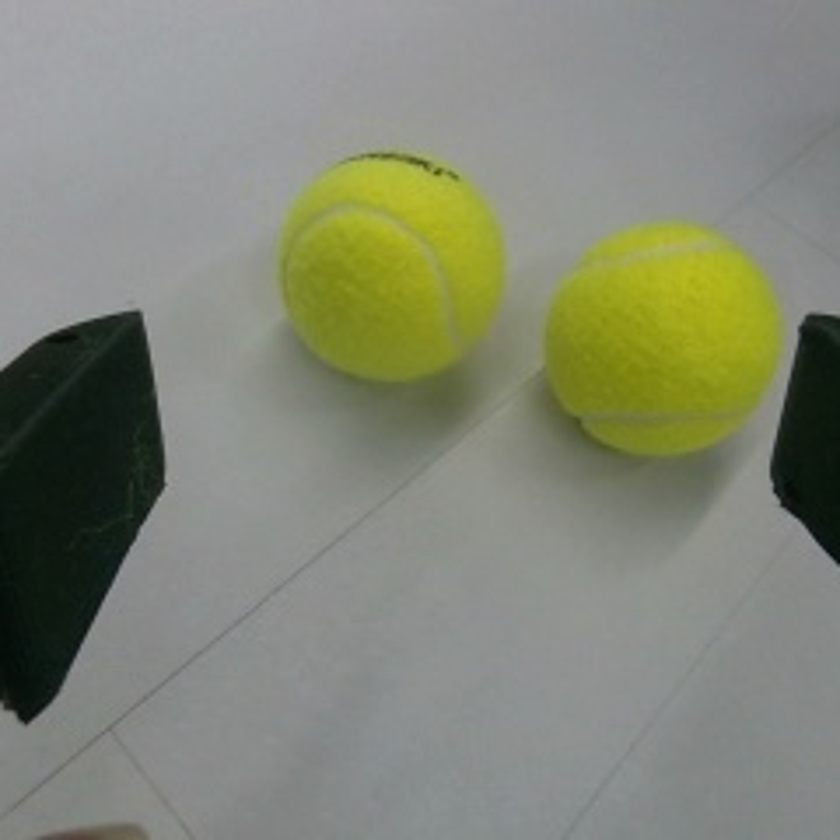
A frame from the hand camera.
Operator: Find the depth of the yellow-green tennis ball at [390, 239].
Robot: The depth of the yellow-green tennis ball at [390, 239] is 7.7 in.
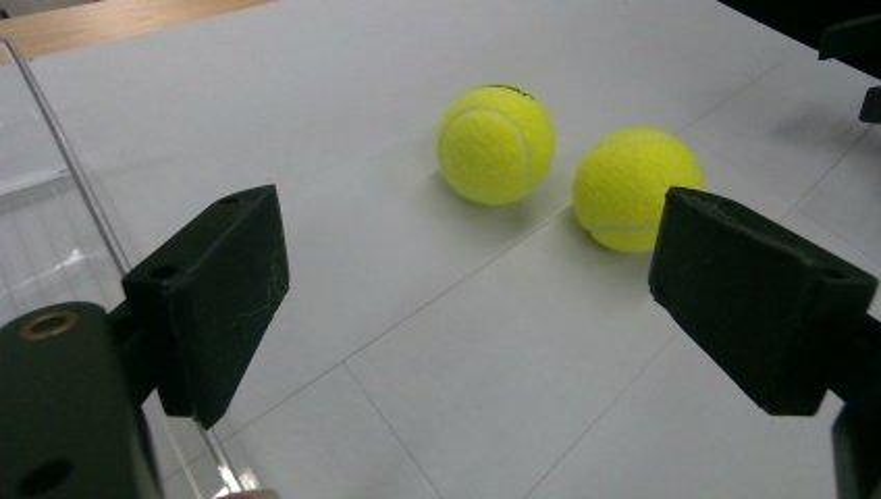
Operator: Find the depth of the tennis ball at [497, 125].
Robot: The depth of the tennis ball at [497, 125] is 8.9 in.
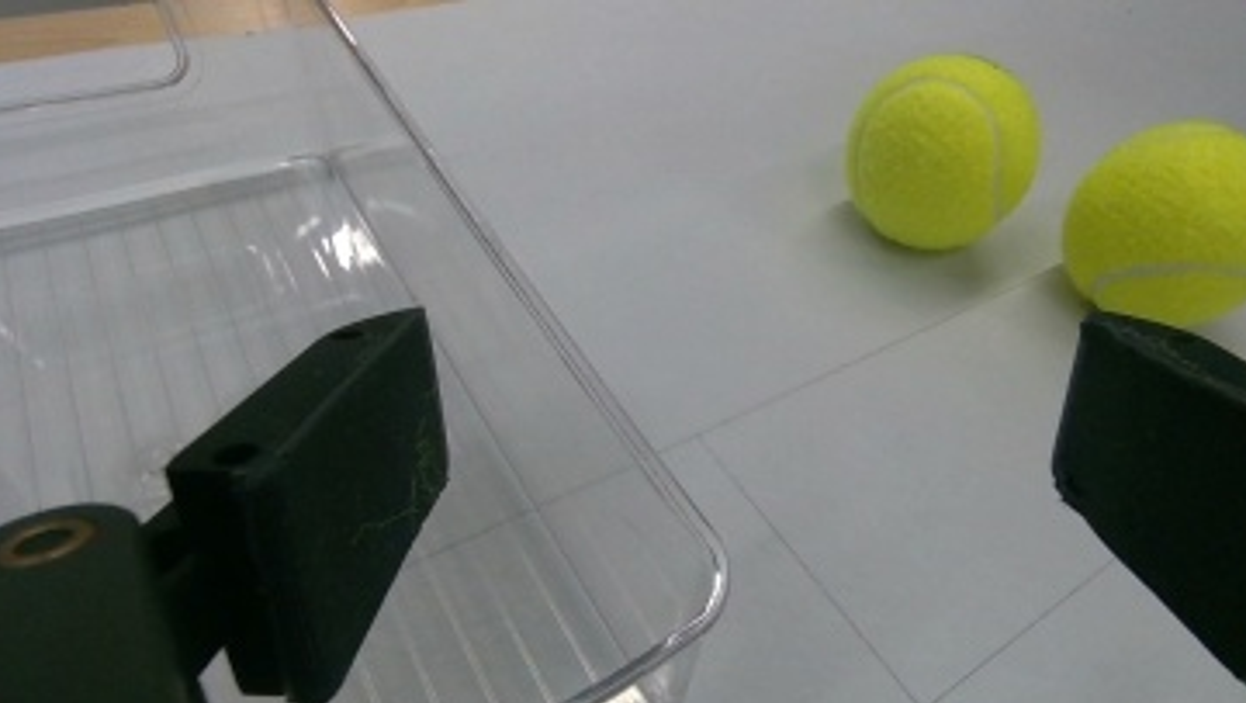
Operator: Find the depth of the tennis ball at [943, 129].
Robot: The depth of the tennis ball at [943, 129] is 9.4 in.
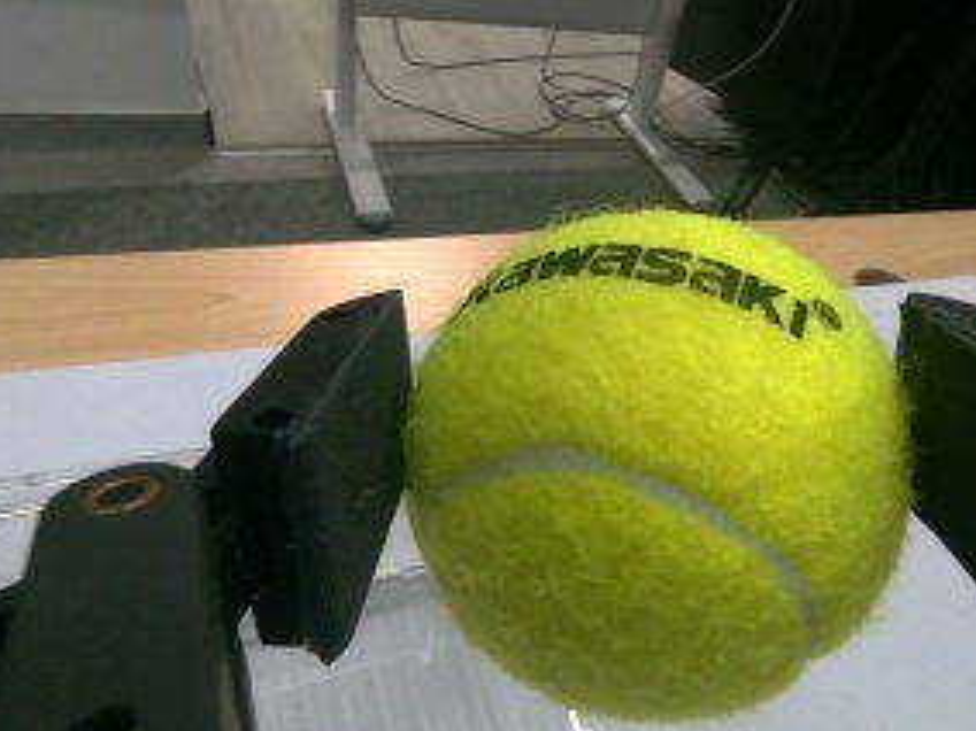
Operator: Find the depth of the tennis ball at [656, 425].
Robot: The depth of the tennis ball at [656, 425] is 2.6 in.
